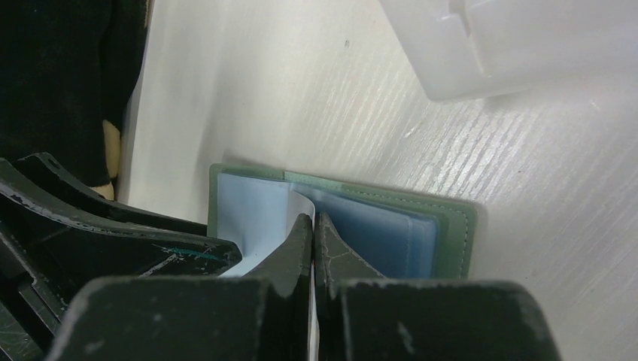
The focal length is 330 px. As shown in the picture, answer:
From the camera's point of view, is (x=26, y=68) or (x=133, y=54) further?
(x=133, y=54)

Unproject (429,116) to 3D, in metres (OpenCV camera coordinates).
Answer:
(0.042, -0.025, 0.122)

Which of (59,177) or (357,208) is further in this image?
(59,177)

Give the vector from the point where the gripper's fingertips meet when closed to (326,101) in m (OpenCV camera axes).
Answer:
(0.006, -0.055, 0.005)

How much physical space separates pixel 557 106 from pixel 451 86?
0.039m

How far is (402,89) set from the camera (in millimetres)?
128

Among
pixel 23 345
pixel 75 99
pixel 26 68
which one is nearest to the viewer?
pixel 23 345

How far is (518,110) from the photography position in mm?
102

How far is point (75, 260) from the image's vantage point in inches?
5.97

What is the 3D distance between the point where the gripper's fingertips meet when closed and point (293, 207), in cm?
2.2

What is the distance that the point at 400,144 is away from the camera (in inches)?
5.14

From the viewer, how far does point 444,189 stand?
0.120 metres

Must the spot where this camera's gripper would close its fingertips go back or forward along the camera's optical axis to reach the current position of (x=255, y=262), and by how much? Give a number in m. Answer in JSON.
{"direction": "forward", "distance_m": 0.044}

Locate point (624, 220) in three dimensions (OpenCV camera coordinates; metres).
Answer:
(0.083, 0.011, 0.088)

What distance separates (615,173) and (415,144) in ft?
0.193

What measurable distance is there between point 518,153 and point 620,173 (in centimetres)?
2.5

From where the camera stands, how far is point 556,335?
0.100 meters

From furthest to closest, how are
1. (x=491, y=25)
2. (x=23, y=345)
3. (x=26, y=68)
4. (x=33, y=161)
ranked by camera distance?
(x=26, y=68) → (x=33, y=161) → (x=23, y=345) → (x=491, y=25)

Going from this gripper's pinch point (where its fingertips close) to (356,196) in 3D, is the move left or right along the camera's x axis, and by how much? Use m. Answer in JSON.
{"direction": "right", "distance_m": 0.019}

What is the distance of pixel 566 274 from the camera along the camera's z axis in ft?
0.319

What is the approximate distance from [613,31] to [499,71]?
0.066 ft

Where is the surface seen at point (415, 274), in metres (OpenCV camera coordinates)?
(0.038, 0.036, 0.126)

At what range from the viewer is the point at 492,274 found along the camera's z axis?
111mm

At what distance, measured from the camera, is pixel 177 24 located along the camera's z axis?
0.246 meters

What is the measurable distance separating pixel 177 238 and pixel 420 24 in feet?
0.510

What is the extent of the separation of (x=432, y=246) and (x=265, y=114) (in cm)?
11.6

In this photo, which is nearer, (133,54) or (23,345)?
(23,345)
